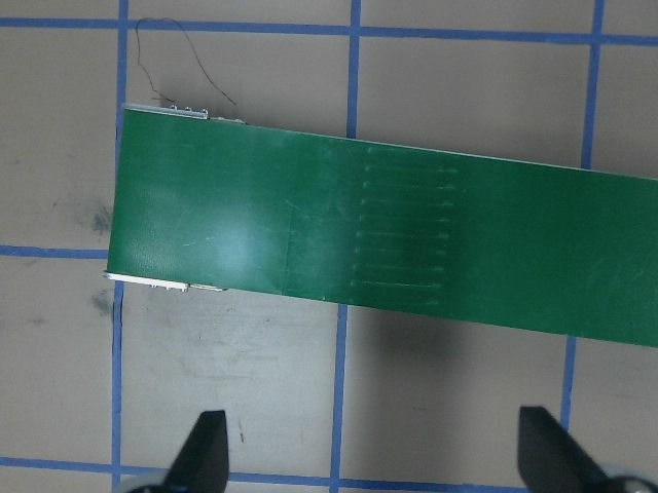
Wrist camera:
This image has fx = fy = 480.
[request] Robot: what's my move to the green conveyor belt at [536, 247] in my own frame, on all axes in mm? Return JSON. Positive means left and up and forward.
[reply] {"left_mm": -172, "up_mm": 30, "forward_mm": 272}
